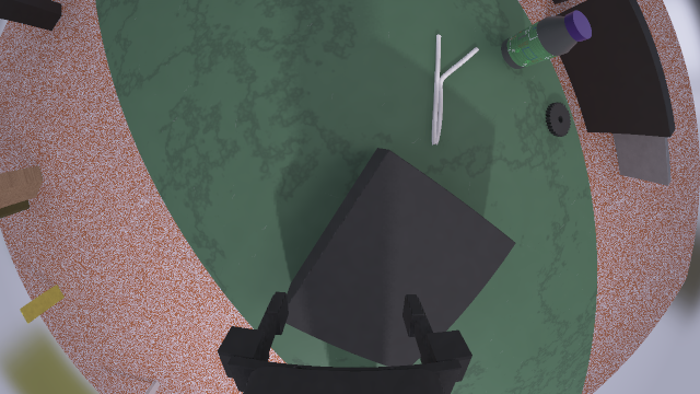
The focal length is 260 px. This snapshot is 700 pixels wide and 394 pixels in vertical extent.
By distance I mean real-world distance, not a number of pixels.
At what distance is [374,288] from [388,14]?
0.302 m

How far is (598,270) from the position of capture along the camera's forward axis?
4.284ft

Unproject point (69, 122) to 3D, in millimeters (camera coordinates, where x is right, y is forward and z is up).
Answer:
(-1940, 993, 518)

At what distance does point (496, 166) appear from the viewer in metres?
0.294

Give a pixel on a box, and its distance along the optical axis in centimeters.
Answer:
[393,262], 23.1 centimeters

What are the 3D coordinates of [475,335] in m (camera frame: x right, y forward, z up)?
(0.203, 0.349, -0.224)

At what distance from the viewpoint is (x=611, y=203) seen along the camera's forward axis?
47.02 inches

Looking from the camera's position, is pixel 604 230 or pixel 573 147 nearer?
pixel 573 147

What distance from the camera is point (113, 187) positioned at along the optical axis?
1102 mm

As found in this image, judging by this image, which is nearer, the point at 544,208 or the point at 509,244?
the point at 509,244

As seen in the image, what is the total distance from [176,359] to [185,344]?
265 millimetres

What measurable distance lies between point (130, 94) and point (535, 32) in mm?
517

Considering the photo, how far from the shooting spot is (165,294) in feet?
4.084

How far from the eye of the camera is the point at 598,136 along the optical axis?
1098 mm

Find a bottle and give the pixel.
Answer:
(546, 39)

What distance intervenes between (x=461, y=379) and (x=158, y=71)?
0.432 metres

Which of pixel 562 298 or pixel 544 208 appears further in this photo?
pixel 562 298

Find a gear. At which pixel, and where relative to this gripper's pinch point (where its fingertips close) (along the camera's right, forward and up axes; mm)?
(558, 119), offset (293, 126, 172)

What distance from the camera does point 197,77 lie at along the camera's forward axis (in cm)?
26.2

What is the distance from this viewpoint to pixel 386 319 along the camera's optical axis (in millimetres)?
245
